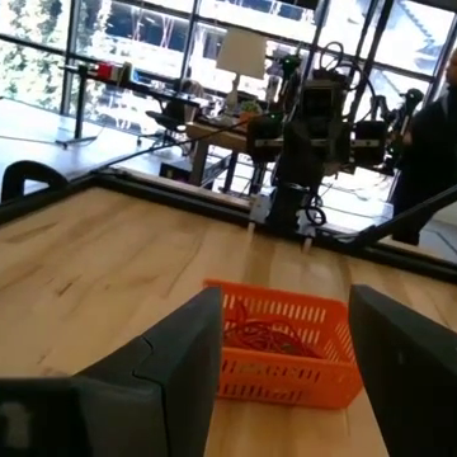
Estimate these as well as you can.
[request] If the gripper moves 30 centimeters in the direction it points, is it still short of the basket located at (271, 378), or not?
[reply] no
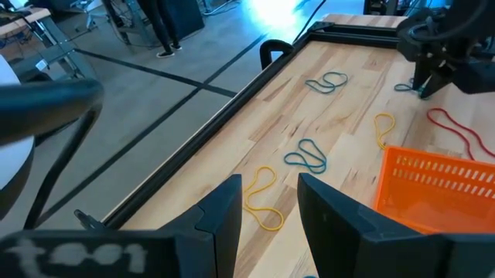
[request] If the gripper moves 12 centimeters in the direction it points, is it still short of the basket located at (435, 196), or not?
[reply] yes
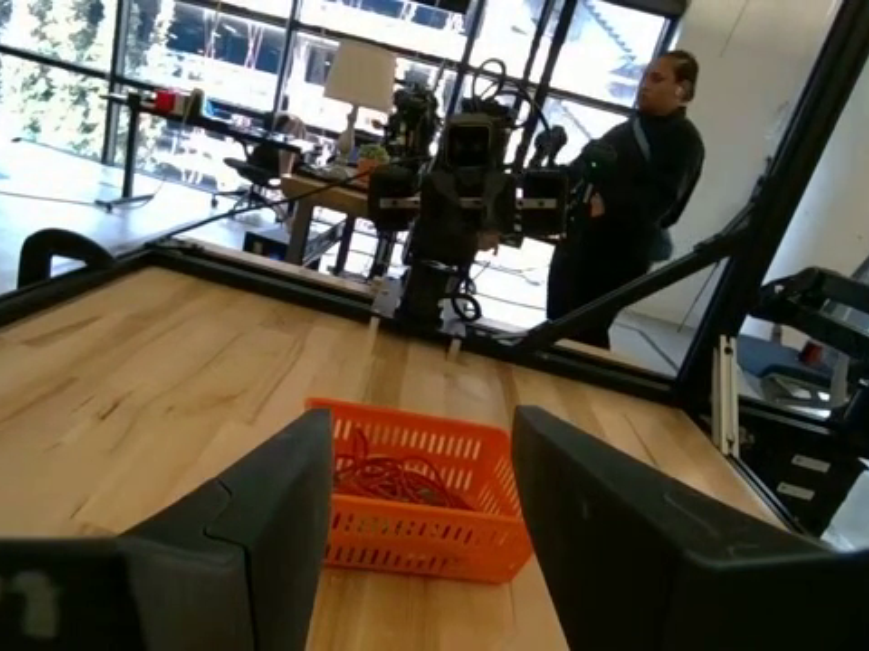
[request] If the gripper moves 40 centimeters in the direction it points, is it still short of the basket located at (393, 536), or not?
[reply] no
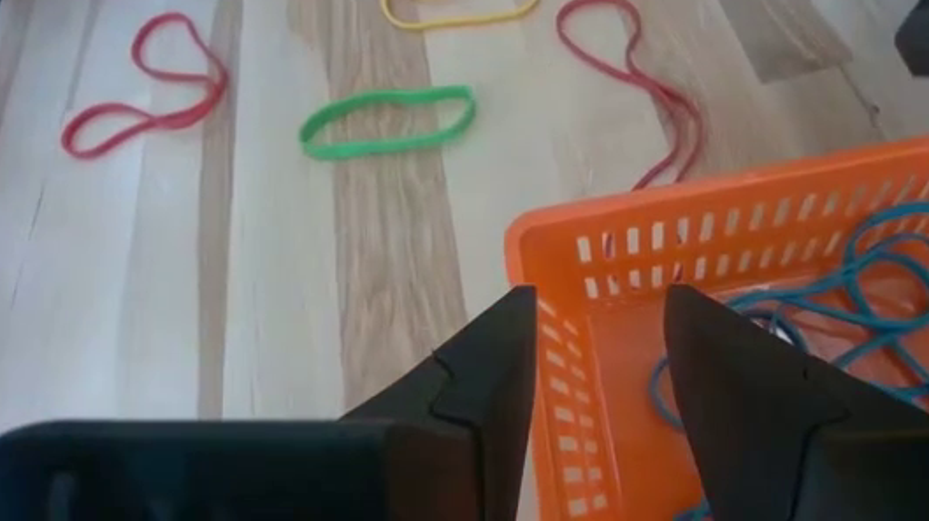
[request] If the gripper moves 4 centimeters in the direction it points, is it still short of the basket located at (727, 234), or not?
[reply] yes
